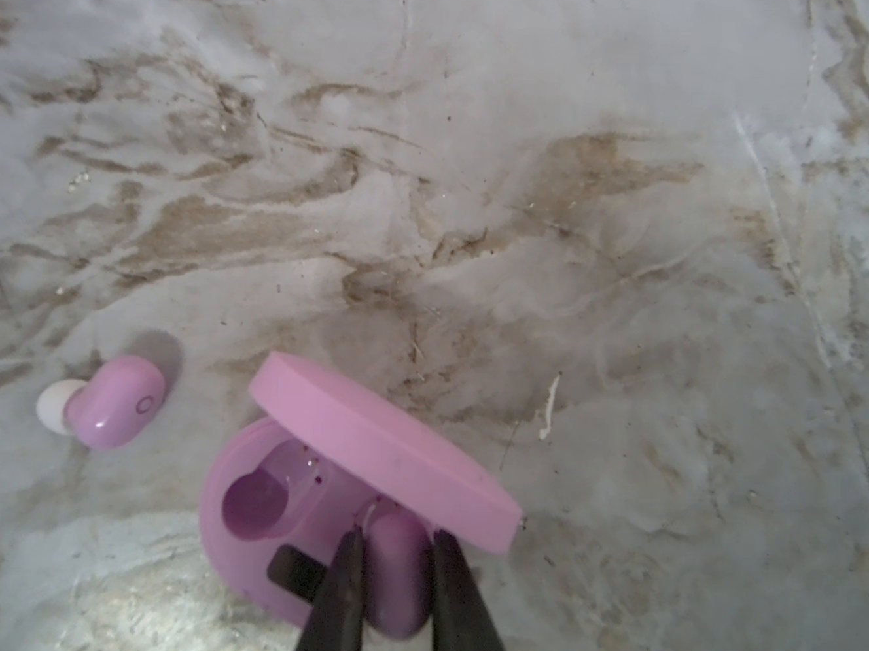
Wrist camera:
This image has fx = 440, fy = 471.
Estimate the camera's range to the pink earbud located at (x=105, y=408).
0.101 metres
Estimate the camera's range to the pink charging case.
0.071 metres
Planning a pinch grasp on the pink earbud located at (x=105, y=408): how wide is it?
0.016 metres
